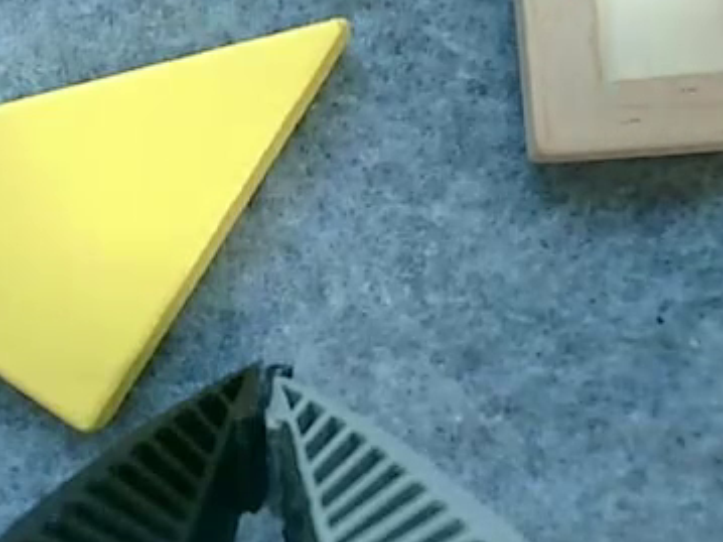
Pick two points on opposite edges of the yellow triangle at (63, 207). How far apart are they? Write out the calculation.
Physical size ≈ 4.5 cm
Edge pixels: (34, 94), (115, 409)
Size in pixels = √((115 - 34)² + (409 - 94)²) = 325 px
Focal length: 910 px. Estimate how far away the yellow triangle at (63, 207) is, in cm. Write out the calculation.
Depth = focal length · physical size / size in pixels = 910 · 4.5 / 325 = 12.6 cm
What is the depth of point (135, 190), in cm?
12.3
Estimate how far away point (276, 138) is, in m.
0.123
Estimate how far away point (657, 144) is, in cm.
11.7
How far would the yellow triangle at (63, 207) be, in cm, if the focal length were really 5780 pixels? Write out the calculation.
Depth = focal length · physical size / size in pixels = 5780 · 4.5 / 325 = 80.0 cm
